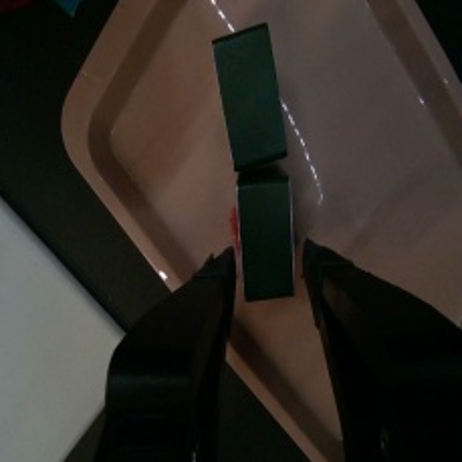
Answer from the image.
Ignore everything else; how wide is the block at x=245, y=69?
roughly 0.020 m
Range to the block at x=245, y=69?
The block at x=245, y=69 sits about 0.112 m away.
